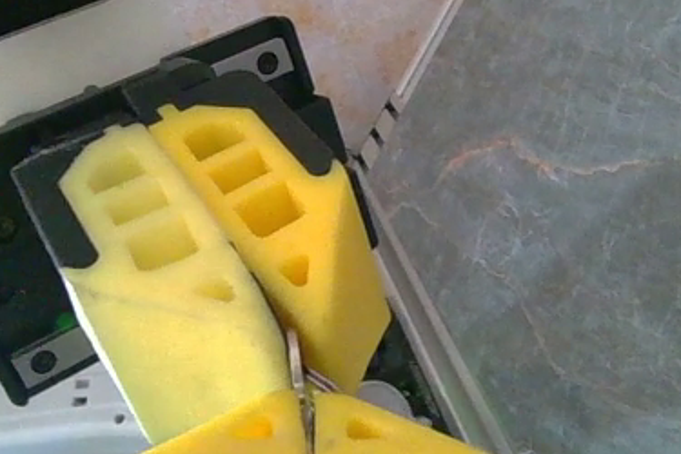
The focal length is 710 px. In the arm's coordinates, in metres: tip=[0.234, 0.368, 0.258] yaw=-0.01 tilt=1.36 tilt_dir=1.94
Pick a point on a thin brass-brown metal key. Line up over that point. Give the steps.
Thin brass-brown metal key: at (298, 367)
Where the gripper would land: right of the picture
Offset right in the picture: about 0.000 m
Offset up in the picture: about 0.008 m
Picture right, in the arm's axes = (cos(yaw), sin(yaw)) = (cos(-0.01), sin(-0.01)) = (1.000, -0.010)
Picture up, in the arm's axes = (-sin(yaw), cos(yaw)) = (0.010, 1.000)
Move = offset right * picture right + offset up * picture up = 0.000 * (1.000, -0.010) + 0.008 * (0.010, 1.000) = (0.000, 0.008) m
Goal = tip + move = (0.234, 0.368) + (0.000, 0.008) = (0.234, 0.376) m
Distance to move = sqrt(0.000^2 + 0.008^2) = 0.008 m
Lined up to begin with (within 0.02 m)? 0.008 < 0.02, so yes
